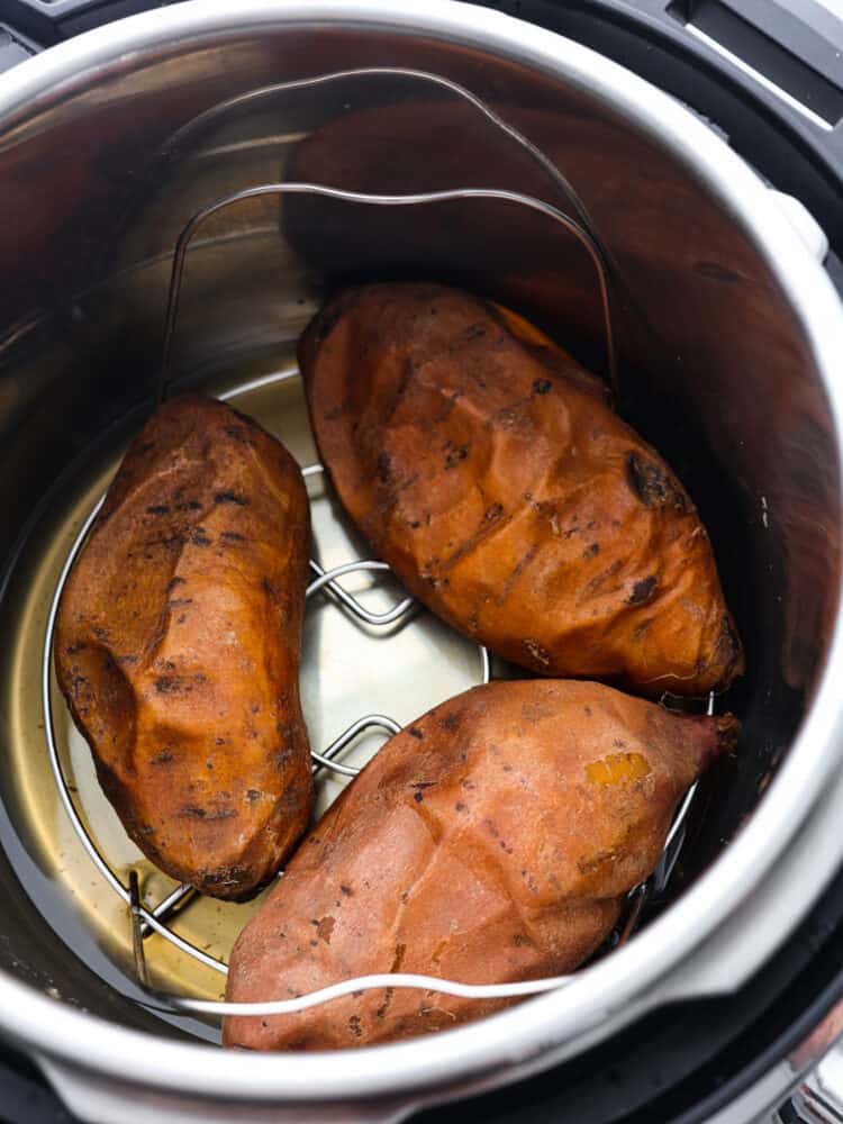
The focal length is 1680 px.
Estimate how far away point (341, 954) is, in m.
0.398
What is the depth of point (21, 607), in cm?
50.5
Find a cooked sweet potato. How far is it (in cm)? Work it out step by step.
Location: (471, 860)
Opposite edges: (224, 1026), (732, 721)
Apparent size = sqrt((732 - 224)**2 + (1026 - 721)**2) = 593 px
True size ~ 14.3 cm
Distance from the camera = focal length * true size / apparent size = 1680 * 14.3 / 593 = 40.5 cm
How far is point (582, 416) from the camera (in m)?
0.446
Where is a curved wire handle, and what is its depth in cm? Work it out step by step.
Location: (379, 202)
Opposite edges: (177, 250), (591, 236)
Apparent size = sqrt((591 - 177)**2 + (250 - 236)**2) = 414 px
True size ~ 11.2 cm
Distance from the camera = focal length * true size / apparent size = 1680 * 11.2 / 414 = 45.4 cm
